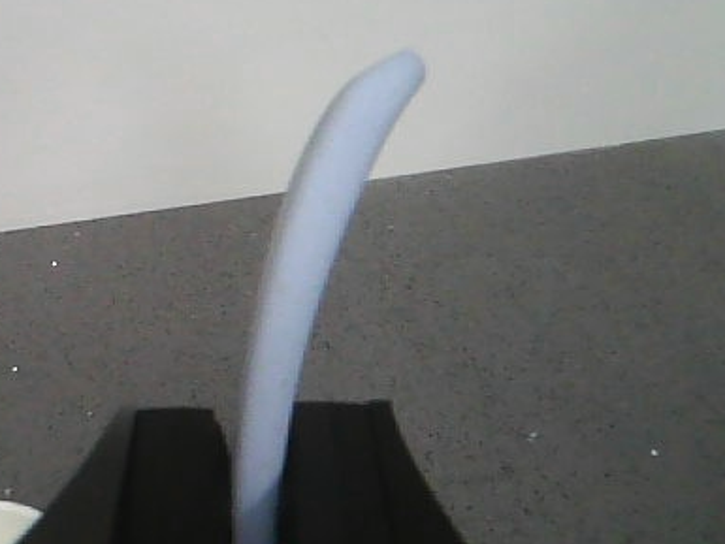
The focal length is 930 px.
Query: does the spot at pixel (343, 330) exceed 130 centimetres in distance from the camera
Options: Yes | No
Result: No
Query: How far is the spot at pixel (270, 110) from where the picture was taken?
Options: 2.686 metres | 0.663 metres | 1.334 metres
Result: 0.663 metres
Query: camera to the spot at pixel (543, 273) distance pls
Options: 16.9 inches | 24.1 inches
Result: 24.1 inches
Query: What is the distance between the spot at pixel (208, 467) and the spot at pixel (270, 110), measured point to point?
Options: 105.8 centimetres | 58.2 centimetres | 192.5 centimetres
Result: 58.2 centimetres
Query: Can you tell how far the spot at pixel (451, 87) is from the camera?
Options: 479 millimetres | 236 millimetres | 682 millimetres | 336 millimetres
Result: 682 millimetres
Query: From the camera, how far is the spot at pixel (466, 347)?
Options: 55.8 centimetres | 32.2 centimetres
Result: 55.8 centimetres
